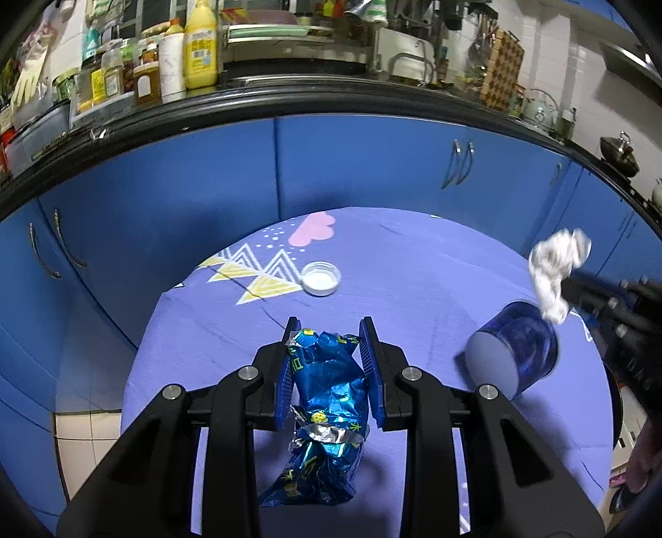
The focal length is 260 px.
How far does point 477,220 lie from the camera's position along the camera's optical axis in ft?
2.146

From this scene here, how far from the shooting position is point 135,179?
240 millimetres

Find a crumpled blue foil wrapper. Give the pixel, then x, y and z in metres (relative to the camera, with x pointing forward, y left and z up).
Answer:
(327, 385), at (0.084, 0.001, -0.042)

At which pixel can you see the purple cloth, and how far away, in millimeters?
(413,265), 305 millimeters

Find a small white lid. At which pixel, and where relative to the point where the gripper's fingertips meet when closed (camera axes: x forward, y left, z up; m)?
(321,279), offset (0.134, 0.008, 0.022)

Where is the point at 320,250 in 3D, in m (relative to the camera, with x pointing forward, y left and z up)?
(0.309, 0.012, 0.020)

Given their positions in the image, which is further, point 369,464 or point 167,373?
point 167,373

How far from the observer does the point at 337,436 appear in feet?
0.242

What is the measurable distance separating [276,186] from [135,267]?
25.6cm

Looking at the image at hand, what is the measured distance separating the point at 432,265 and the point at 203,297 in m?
0.271

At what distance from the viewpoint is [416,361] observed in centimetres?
21.0

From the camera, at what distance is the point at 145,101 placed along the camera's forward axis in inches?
15.73

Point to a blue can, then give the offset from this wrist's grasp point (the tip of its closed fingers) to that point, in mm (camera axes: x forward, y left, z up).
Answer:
(513, 351), offset (8, -130, -25)

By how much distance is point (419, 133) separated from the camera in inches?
14.63

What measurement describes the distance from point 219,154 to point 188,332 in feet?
0.707

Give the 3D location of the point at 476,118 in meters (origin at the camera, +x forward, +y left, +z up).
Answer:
(0.397, -0.302, 0.306)

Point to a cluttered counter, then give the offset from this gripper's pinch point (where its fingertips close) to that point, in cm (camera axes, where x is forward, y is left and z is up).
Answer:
[289,88], offset (13.9, 5.1, 26.5)

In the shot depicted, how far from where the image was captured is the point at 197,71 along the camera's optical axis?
0.404 metres

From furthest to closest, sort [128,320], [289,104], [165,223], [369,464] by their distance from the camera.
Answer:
[128,320], [165,223], [289,104], [369,464]

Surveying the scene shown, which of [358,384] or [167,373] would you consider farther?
[167,373]

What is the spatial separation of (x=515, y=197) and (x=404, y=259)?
0.700 metres

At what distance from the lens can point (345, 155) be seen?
1.162ft
